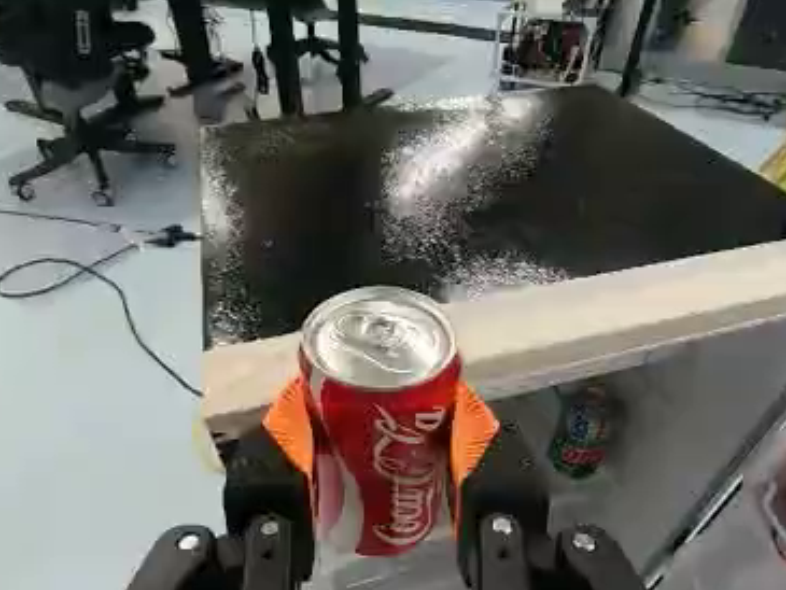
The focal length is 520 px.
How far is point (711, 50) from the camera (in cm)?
291.1
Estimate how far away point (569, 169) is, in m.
0.455
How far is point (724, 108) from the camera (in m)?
2.740
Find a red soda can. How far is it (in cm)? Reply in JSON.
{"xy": [380, 476], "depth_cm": 18.6}
